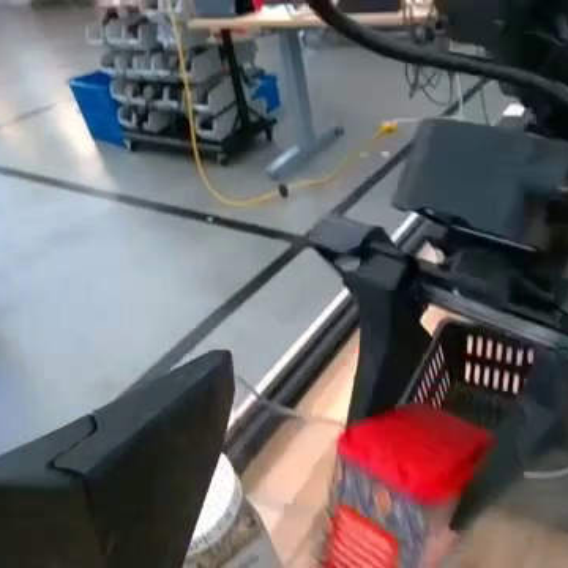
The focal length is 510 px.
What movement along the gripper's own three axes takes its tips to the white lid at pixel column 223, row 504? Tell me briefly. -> That's 63 millimetres to the left, 100 millimetres down and 70 millimetres forward.
